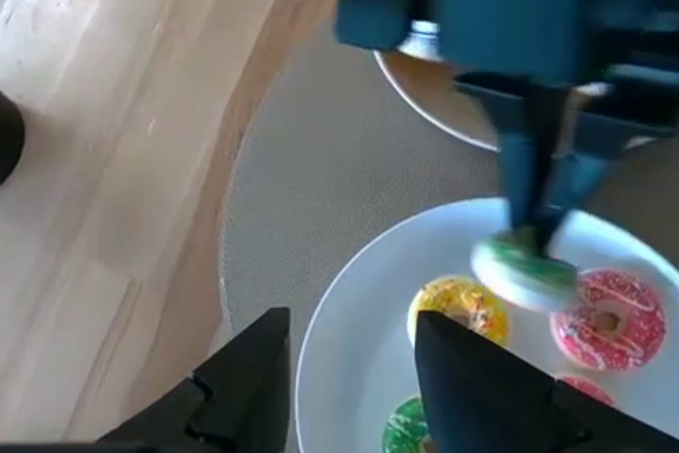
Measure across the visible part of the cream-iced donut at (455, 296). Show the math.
Real span: about 4.6 cm
Opposite edges: (410, 309), (506, 311)
Apparent span = sqrt((506 - 410)^2 + (311 - 309)^2) = 96 px
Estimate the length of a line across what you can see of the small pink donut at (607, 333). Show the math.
Real span: about 4.9 cm
Opposite edges: (581, 365), (643, 282)
Apparent span = sqrt((643 - 581)^2 + (365 - 282)^2) = 104 px
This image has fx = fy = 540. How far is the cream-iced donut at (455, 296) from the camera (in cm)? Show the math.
Distance = focal length * real span / apparent span = 540 * 4.6 / 96 = 25.9 cm
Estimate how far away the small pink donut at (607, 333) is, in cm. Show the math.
Distance = focal length * real span / apparent span = 540 * 4.9 / 104 = 25.4 cm
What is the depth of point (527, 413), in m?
0.066
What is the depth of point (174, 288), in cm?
32.7
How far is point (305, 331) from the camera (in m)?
0.301
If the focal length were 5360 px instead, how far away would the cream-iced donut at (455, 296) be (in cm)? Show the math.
Distance = focal length * real span / apparent span = 5360 * 4.6 / 96 = 256.8 cm
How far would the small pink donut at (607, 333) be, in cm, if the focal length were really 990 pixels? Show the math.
Distance = focal length * real span / apparent span = 990 * 4.9 / 104 = 46.6 cm
